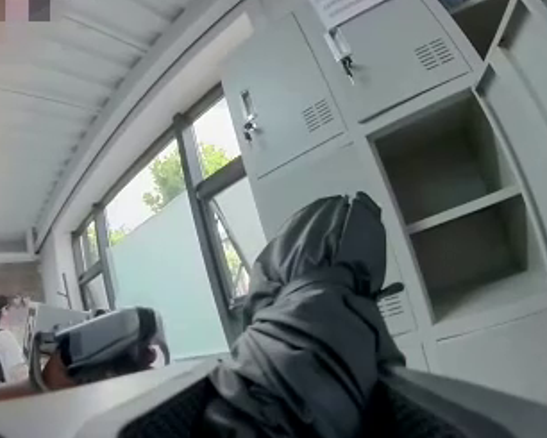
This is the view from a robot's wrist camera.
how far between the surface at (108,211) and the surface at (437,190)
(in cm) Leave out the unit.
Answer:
319.5
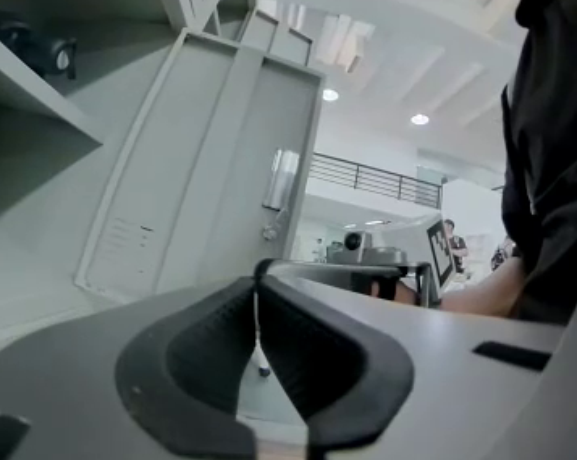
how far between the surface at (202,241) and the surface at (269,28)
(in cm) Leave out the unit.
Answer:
78.4
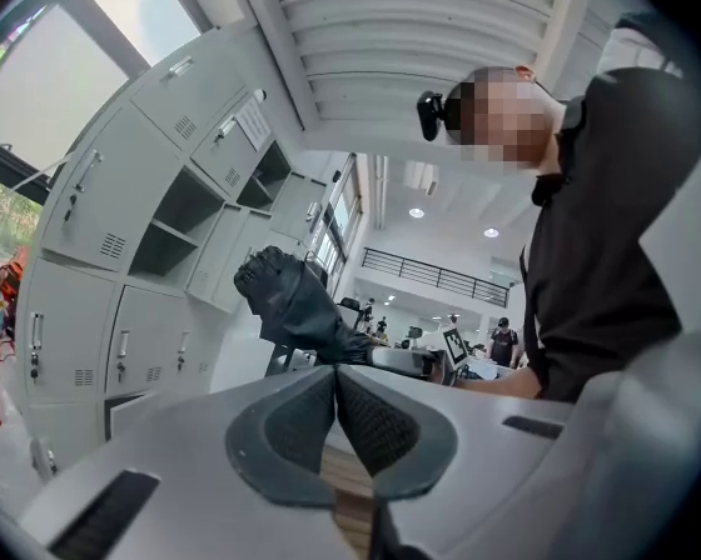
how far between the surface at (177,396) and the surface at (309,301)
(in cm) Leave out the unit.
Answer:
98.3
